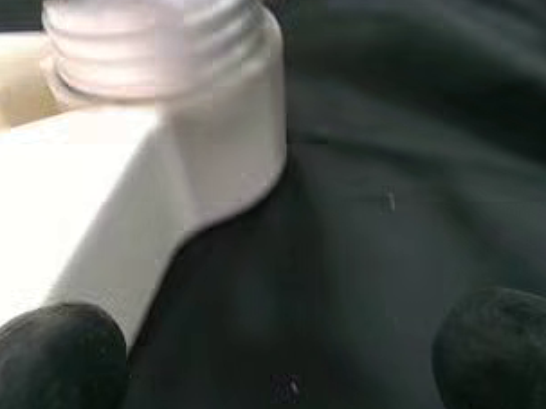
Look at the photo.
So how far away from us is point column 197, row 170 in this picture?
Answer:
0.17m
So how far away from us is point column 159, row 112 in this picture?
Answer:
0.15m
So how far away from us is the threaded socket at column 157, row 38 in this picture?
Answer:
0.14m
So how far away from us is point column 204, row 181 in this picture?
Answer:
0.17m
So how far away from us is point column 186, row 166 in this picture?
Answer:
0.17m
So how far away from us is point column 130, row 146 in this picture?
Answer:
0.15m
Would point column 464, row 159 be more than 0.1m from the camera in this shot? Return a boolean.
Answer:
true
